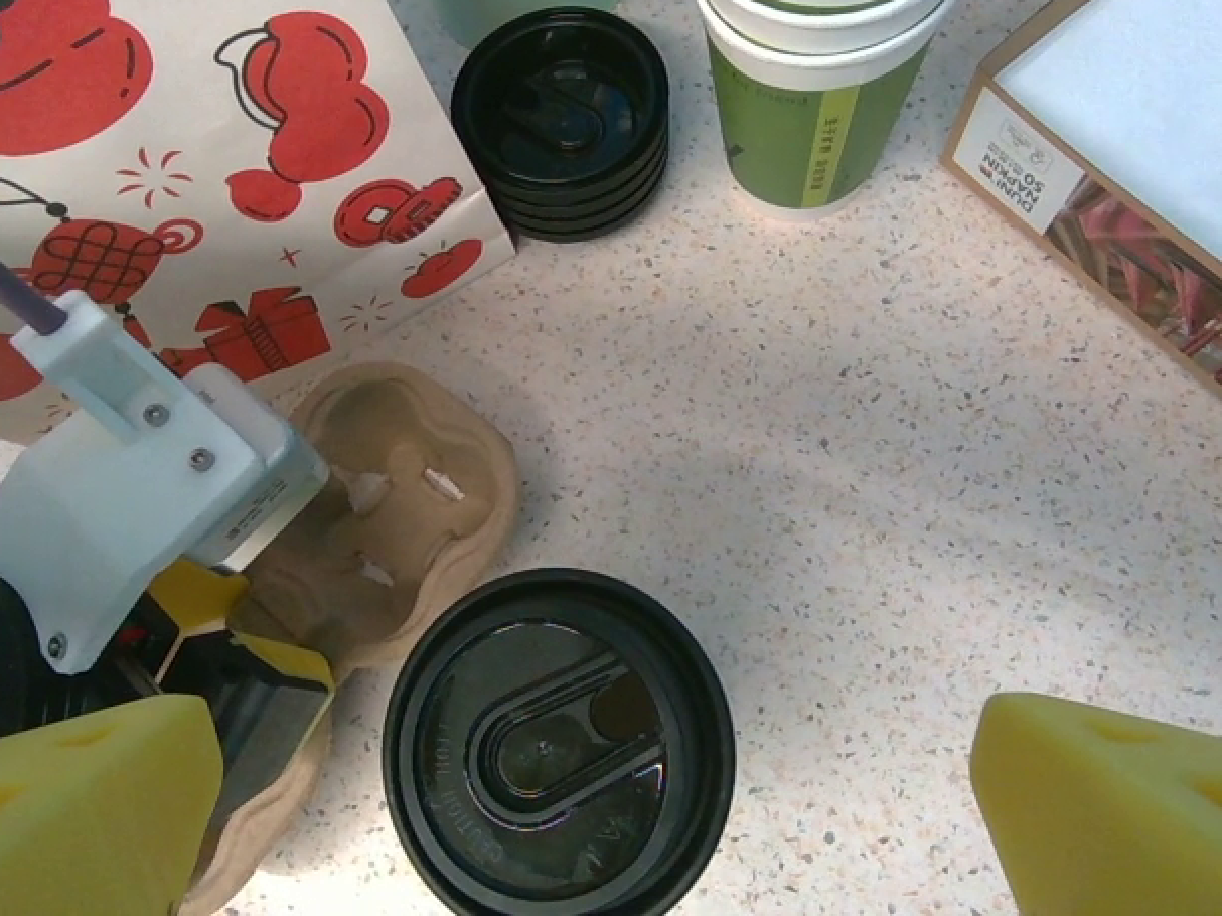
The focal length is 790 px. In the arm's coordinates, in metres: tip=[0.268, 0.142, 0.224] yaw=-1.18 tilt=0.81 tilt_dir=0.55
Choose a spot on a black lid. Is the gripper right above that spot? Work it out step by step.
Black lid: pixel (562, 735)
Where the gripper would land: (659, 725)
Error right in the picture ≈ -0.023 m
Error up in the picture ≈ -0.003 m
Picture right, in the arm's axes = (cos(yaw), sin(yaw)) = (cos(-1.18), sin(-1.18)) = (0.381, -0.925)
Picture up, in the arm's axes = (-sin(yaw), cos(yaw)) = (0.925, 0.381)
Move = error right × picture right + error up × picture up = -0.023 × (0.381, -0.925) + (-0.003) × (0.925, 0.381) = (-0.012, 0.020) m
Target = tip + move = (0.268, 0.142) + (-0.012, 0.020) = (0.256, 0.162) m
Distance to move = √((-0.012)² + 0.020²) = 0.023 m
Lined up (within 0.02 m)? 0.023 ≥ 0.02, so no
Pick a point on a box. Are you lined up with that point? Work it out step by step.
Box: pixel (1090, 121)
Where the gripper would land: (659, 725)
Error right in the picture ≈ 0.167 m
Error up in the picture ≈ 0.217 m
Picture right, in the arm's axes = (cos(yaw), sin(yaw)) = (cos(-1.18), sin(-1.18)) = (0.381, -0.925)
Picture up, in the arm's axes = (-sin(yaw), cos(yaw)) = (0.925, 0.381)
Move = error right × picture right + error up × picture up = 0.167 × (0.381, -0.925) + 0.217 × (0.925, 0.381) = (0.264, -0.072) m
Target = tip + move = (0.268, 0.142) + (0.264, -0.072) = (0.532, 0.070) m
Distance to move = √(0.264² + (-0.072)²) = 0.274 m
Lined up (within 0.02 m)? 0.274 ≥ 0.02, so no
